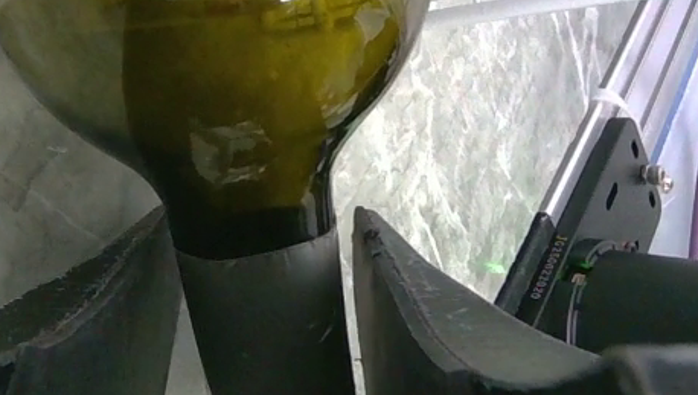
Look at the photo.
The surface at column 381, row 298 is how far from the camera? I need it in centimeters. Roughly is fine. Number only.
10
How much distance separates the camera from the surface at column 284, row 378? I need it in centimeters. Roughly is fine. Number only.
11
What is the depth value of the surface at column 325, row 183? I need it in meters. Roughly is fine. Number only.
0.11
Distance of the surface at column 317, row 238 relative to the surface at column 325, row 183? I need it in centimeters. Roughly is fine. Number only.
1
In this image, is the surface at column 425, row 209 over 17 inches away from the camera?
no
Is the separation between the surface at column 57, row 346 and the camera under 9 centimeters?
yes
